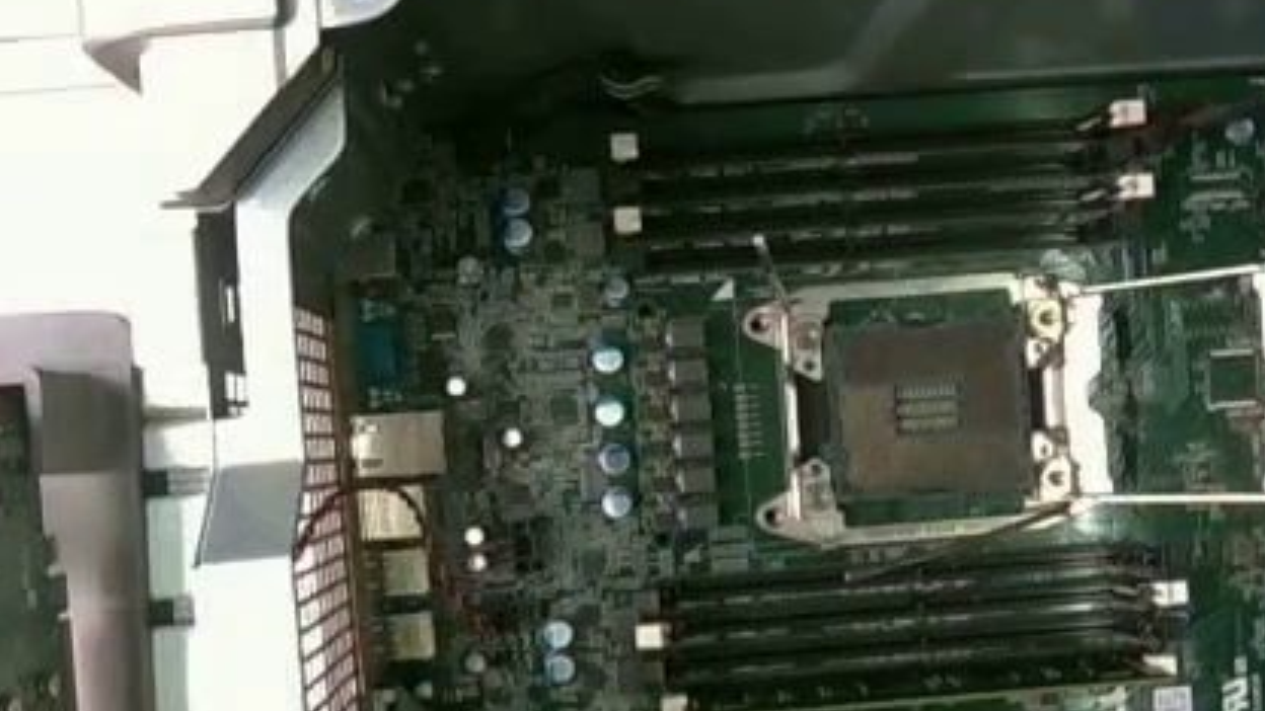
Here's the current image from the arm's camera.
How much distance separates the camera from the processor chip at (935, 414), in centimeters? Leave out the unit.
34.7
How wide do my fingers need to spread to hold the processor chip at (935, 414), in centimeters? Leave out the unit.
5.6
